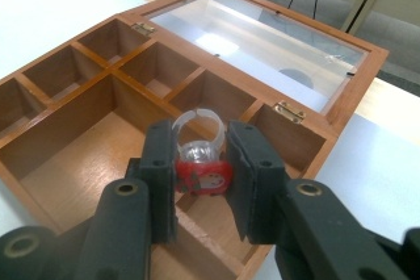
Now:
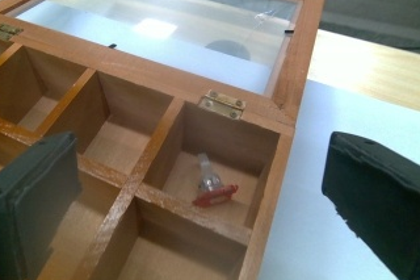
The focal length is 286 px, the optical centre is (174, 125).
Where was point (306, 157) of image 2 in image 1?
[341, 168]
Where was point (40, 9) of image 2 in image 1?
[163, 17]
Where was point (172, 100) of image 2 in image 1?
[255, 100]
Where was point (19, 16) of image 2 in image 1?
[151, 19]
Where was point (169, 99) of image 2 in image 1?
[253, 99]
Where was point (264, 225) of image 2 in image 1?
hidden
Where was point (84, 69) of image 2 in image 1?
[197, 66]
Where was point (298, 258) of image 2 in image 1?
hidden
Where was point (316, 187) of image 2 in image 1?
[344, 190]
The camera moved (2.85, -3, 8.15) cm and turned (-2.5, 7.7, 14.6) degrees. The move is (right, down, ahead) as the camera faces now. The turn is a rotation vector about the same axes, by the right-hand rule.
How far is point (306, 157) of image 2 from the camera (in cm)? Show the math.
In image 1: (341, 168)
Lens distortion: small
Corrected for the turn = (341, 168) rotated by (2.5, -7.7, -14.6) degrees = (296, 117)
Parallax in y = 117 - 157 = -40 px
Pixels from centre = 117 - 125 = -8 px
Depth = (focal length * move down - pixels from centre * move ahead) / parallax = (286 * (-3) - (-8) * 8.15) / (-40) = (-858 - (-65.2)) / (-40) = -792.8 / (-40) = 19.8 cm
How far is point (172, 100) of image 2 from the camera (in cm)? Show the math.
In image 1: (255, 100)
Lens distortion: small
Corrected for the turn = (255, 100) rotated by (2.5, -7.7, -14.6) degrees = (205, 74)
Parallax in x = 205 - 172 = 33 px
Pixels from centre = 205 - 174 = 31 px
Depth = (focal length * move right - pixels from centre * move ahead) / parallax = (286 * 2.85 - 31 * 8.15) / 33 = (815.1 - 252.65) / 33 = 562.45 / 33 = 17.0 cm
